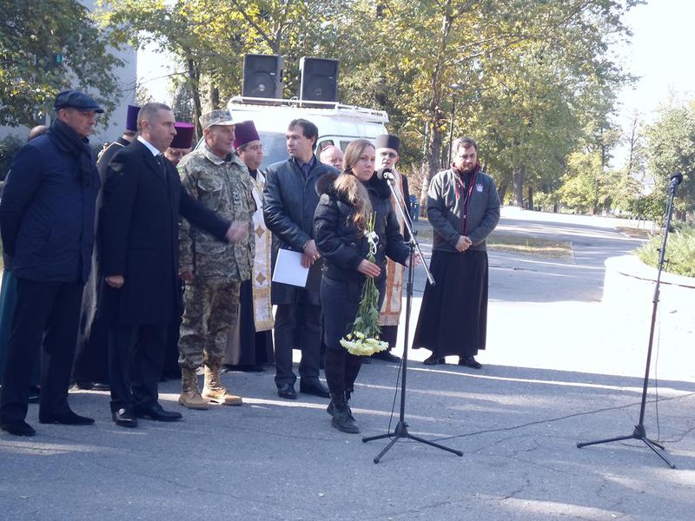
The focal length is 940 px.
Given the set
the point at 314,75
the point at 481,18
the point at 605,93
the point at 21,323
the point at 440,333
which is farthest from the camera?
the point at 605,93

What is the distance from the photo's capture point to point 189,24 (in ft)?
86.9

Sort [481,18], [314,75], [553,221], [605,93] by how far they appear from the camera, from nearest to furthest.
[314,75] → [481,18] → [553,221] → [605,93]

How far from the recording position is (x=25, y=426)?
19.6ft

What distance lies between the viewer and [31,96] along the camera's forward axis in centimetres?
2122

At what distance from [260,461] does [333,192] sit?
187 cm

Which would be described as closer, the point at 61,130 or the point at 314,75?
the point at 61,130

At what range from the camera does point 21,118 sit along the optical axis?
2370cm

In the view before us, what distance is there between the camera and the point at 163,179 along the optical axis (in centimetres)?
640

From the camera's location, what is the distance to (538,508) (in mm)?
5160

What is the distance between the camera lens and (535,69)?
50750 millimetres

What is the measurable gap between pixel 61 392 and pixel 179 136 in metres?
2.40

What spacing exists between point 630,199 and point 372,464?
1971 inches

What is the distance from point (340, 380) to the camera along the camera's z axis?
649 centimetres

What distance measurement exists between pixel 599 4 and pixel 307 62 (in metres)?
18.0

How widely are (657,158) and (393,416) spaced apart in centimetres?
3605

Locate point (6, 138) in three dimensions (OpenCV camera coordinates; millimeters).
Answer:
(-13102, -4690, 36156)

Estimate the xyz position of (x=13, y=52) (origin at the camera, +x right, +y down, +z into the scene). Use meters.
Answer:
(-7.66, -4.77, 21.58)

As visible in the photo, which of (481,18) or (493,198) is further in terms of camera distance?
(481,18)

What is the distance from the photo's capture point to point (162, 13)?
26031 millimetres

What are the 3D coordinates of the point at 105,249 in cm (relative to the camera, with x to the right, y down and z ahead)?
(-161, -7, 624)

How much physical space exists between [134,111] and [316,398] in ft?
8.71

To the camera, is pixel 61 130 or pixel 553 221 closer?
pixel 61 130
